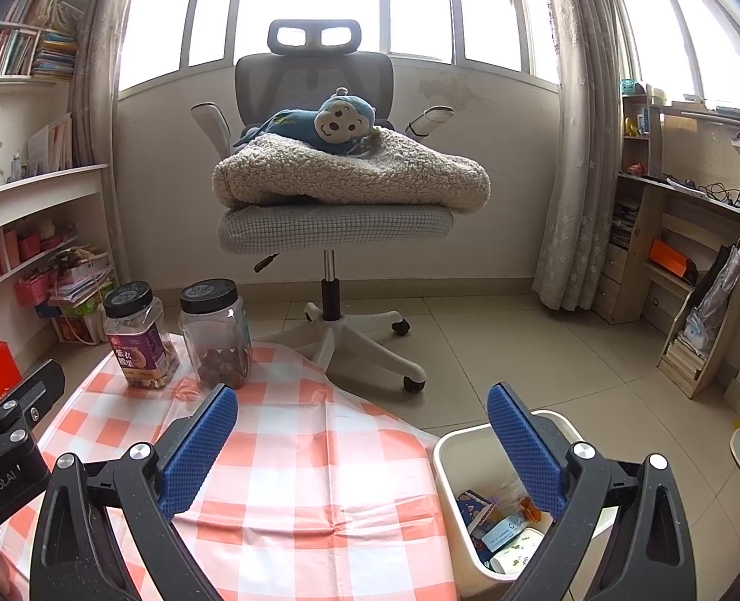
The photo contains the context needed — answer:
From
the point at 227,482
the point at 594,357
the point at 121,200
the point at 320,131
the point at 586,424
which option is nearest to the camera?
the point at 227,482

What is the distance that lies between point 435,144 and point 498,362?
89.4 centimetres

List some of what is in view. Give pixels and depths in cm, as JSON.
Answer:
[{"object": "white trash bin", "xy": [452, 458], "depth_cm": 37.6}]

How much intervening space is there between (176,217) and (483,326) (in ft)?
4.533

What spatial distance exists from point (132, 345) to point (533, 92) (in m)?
1.709

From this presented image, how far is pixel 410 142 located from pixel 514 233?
1003 millimetres

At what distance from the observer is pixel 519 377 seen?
0.879m

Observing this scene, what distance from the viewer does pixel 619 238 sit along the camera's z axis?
106.6 cm

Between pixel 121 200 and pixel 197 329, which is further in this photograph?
pixel 121 200

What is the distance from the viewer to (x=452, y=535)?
25.1cm

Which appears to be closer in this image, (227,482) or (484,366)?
(227,482)

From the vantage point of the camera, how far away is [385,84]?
81.7cm

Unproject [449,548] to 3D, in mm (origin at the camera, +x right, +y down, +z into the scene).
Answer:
(84, 257, 235)

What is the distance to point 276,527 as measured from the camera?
249mm

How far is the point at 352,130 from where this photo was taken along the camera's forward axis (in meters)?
0.524

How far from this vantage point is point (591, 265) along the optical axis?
112.5 centimetres

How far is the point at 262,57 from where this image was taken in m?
0.720

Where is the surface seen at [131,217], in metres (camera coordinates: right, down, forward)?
(-1.105, -0.389, 1.076)
